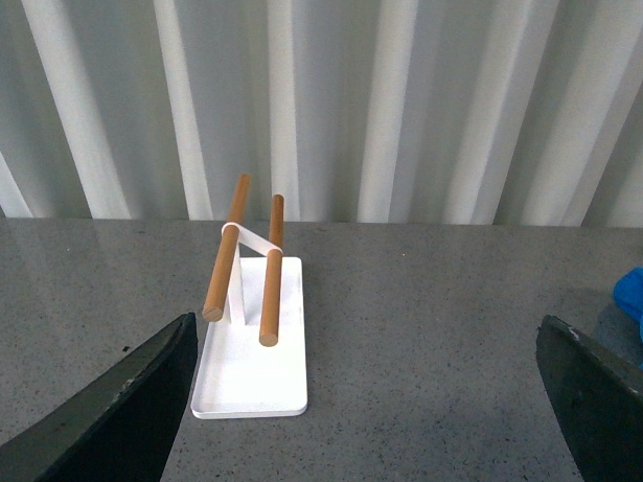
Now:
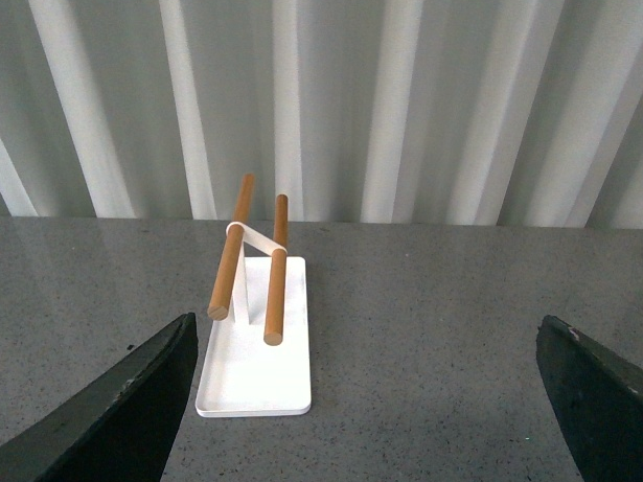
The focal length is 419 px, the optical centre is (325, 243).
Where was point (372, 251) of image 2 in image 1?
[369, 251]
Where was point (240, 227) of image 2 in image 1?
[236, 227]
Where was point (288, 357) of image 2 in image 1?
[283, 357]
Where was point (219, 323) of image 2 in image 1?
[214, 324]
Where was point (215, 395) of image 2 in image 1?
[211, 397]
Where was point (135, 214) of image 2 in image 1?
[131, 215]
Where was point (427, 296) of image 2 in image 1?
[423, 296]
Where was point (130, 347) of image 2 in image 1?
[125, 349]
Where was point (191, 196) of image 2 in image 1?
[187, 196]
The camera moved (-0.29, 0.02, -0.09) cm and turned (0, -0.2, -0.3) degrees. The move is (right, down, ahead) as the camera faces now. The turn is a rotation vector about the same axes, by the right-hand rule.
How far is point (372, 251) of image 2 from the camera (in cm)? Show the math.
In image 1: (369, 251)
Lens distortion: small
Corrected for the turn = (369, 251) rotated by (0, 0.2, 0.3) degrees = (370, 251)
Parallax in x = 370 - 372 = -2 px, too small to triangulate
Depth: about 64.1 cm
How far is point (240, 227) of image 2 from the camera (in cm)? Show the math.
In image 1: (236, 227)
Lens distortion: small
Corrected for the turn = (236, 227) rotated by (0, 0.2, 0.3) degrees = (238, 227)
Parallax in x = 238 - 240 = -2 px, too small to triangulate
Depth: about 40.3 cm
